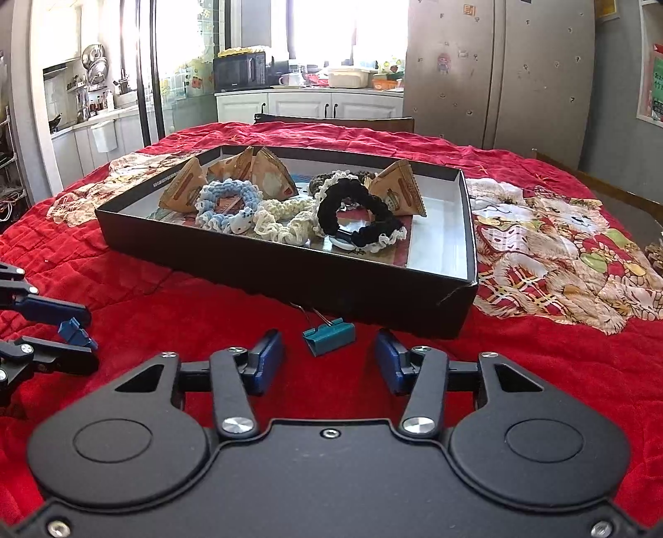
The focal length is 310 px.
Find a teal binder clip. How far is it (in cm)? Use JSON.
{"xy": [337, 333], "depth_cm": 16.3}
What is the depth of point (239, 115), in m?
1.943
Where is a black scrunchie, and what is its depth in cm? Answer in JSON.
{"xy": [385, 223], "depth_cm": 22.4}
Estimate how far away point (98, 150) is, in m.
2.231
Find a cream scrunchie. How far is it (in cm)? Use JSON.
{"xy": [298, 230], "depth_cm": 22.8}
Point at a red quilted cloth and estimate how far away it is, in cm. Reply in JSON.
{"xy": [148, 309], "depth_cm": 18.5}
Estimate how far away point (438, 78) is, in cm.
113.8
